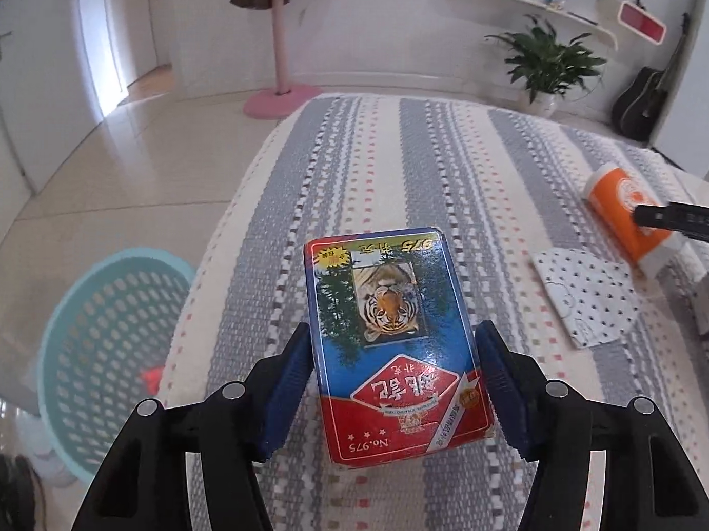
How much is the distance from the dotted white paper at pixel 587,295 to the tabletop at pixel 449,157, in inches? 7.6in.
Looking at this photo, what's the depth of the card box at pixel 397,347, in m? 0.109m.
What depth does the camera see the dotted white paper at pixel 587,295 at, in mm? 210mm.
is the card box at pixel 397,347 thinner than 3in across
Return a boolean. True
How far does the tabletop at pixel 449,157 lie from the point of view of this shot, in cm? 31.8cm.
